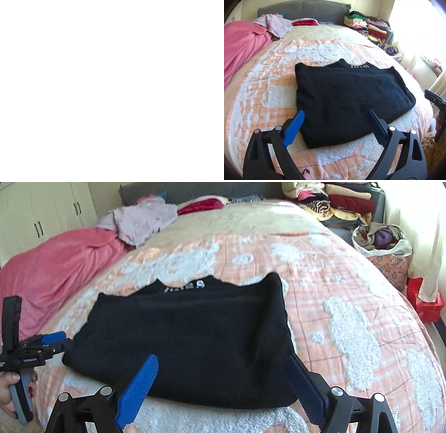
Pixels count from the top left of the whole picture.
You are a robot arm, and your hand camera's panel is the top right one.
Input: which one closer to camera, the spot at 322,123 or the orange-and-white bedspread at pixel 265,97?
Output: the spot at 322,123
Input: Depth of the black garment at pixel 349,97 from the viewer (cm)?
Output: 18.9 cm
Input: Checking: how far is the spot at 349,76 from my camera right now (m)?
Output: 0.244 m
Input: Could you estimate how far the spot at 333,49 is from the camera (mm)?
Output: 426 mm
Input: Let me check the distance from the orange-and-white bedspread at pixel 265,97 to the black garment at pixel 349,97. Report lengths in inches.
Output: 8.5 in
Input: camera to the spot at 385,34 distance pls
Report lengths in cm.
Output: 135.2 cm
